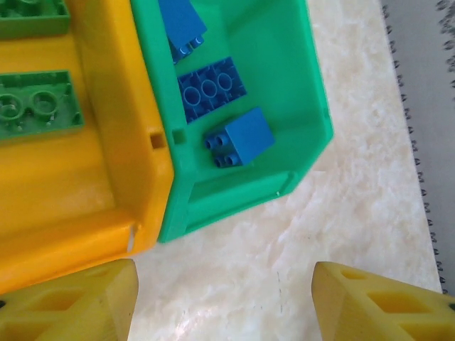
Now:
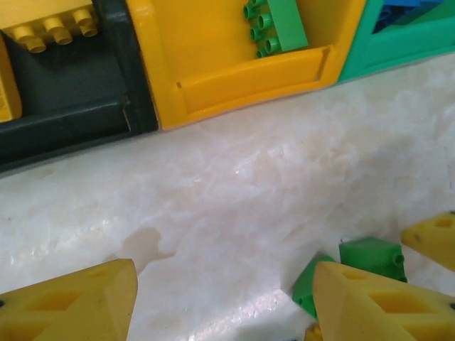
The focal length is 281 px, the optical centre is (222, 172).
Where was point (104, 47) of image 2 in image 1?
out of view
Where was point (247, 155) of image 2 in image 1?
hidden
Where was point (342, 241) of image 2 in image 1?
out of view
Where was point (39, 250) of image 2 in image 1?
out of view
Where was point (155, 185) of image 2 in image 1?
out of view
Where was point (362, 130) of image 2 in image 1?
[197, 270]
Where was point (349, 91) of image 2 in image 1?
hidden
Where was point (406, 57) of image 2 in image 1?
[233, 213]
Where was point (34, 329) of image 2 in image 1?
on the gripper
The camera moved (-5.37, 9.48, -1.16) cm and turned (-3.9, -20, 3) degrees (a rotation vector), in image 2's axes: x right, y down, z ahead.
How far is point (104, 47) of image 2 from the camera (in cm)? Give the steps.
Match in image 1: out of view, so can't triangulate
Depth by eye: about 18.0 cm
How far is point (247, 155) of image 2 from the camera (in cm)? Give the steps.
Match in image 1: hidden, so can't triangulate
Depth by eye: about 20.4 cm
